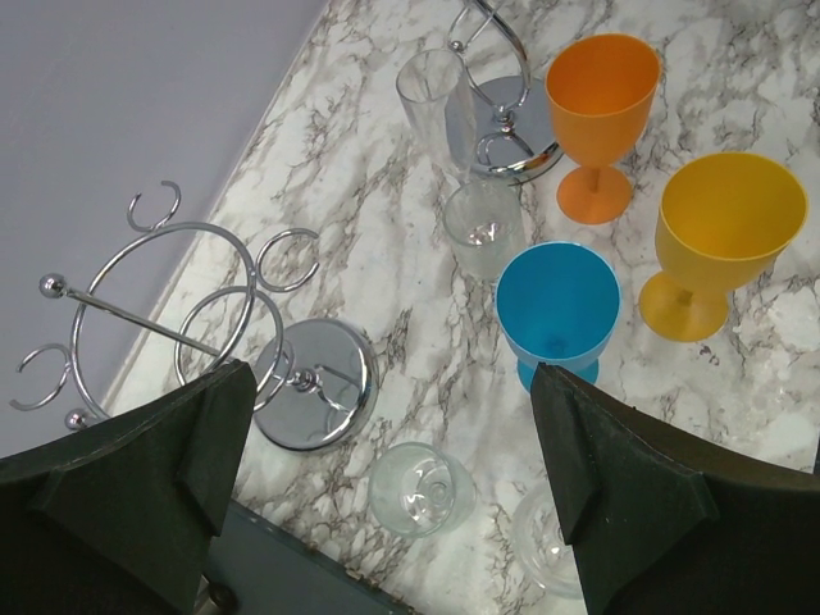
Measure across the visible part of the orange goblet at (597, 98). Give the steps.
Physical size ≈ 18.1 cm
Edge pixels: (569, 217), (613, 34)
Apparent size = sqrt((613 - 569)^2 + (217 - 34)^2) = 188 px
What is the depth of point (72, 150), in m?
0.524
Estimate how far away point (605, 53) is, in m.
0.410
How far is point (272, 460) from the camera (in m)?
0.529
